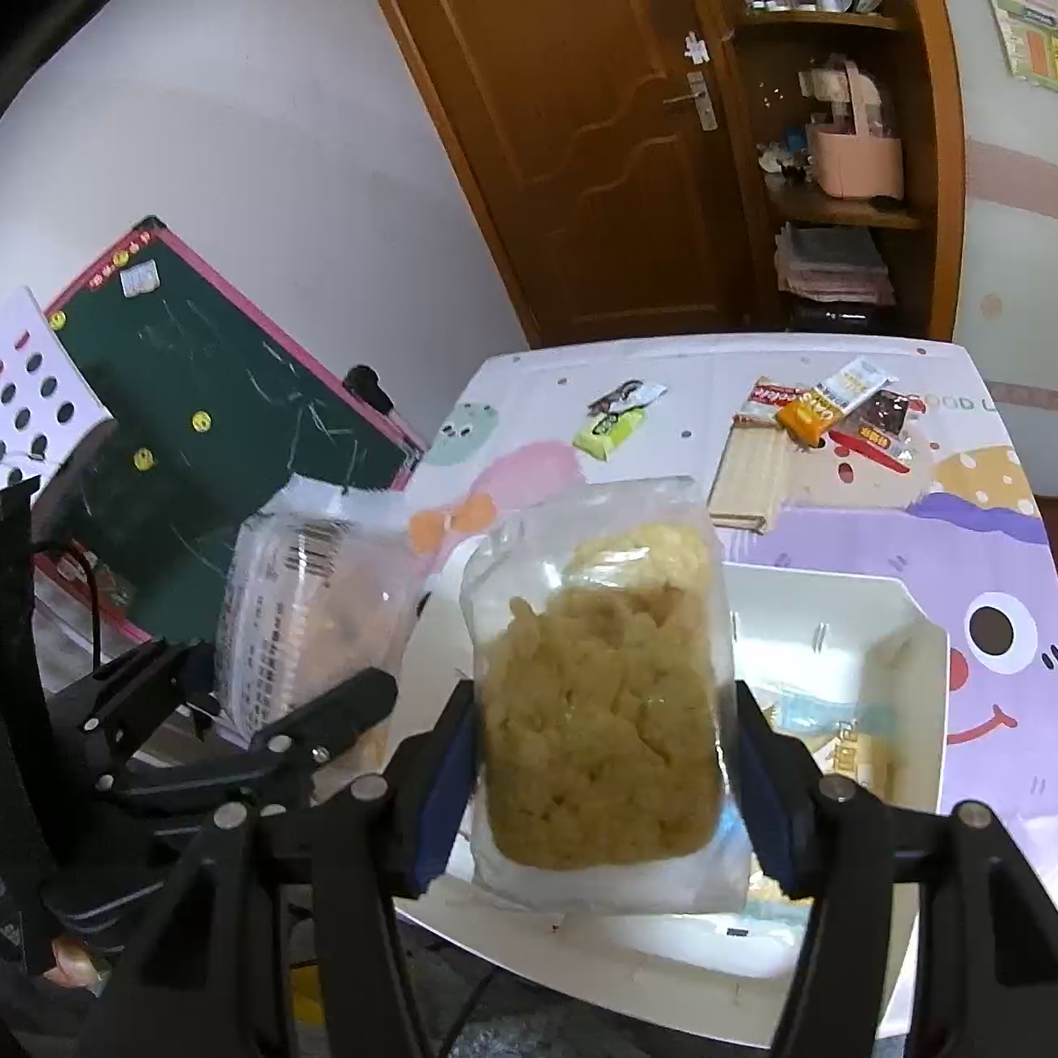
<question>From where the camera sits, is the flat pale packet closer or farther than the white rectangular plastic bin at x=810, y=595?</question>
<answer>Farther</answer>
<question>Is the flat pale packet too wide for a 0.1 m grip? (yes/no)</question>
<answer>No</answer>
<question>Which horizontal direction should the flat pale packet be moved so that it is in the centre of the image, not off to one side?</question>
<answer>Left</answer>
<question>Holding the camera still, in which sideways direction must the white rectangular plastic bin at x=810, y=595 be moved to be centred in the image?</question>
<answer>Left</answer>
